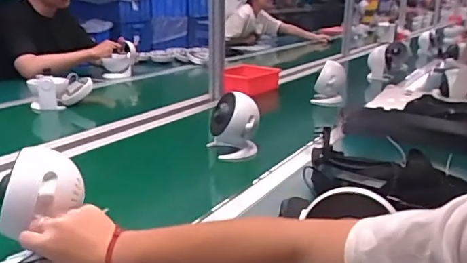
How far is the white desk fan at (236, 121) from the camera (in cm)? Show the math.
Edges: (233, 91), (233, 161)
Actual size ≈ 15.6 cm
Size in the image = 161 − 91 = 70 px
Focal length ≈ 470 px
Depth = focal length × actual size ÷ size in the image = 470 × 15.6 ÷ 70 = 104.7 cm
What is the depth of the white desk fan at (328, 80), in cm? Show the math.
Edges: (327, 60), (327, 106)
Actual size ≈ 15.7 cm
Size in the image = 106 − 60 = 46 px
Depth = focal length × actual size ÷ size in the image = 470 × 15.7 ÷ 46 = 160.4 cm
